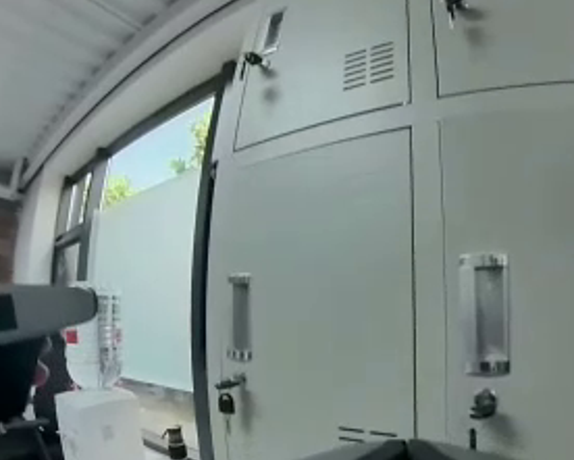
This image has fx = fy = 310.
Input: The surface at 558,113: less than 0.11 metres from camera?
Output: no
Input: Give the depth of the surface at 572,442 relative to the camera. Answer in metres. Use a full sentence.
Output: Measured from the camera, the surface at 572,442 is 0.142 metres away.
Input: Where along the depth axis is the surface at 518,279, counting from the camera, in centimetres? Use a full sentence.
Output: The range from the camera to the surface at 518,279 is 20.8 centimetres.
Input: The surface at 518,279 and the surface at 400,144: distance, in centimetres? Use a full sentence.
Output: In the real scene, the surface at 518,279 and the surface at 400,144 are separated by 18.2 centimetres, point to point.
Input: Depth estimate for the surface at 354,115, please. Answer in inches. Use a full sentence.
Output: In this image, the depth of the surface at 354,115 is roughly 14.1 inches.
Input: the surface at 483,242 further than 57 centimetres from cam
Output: no
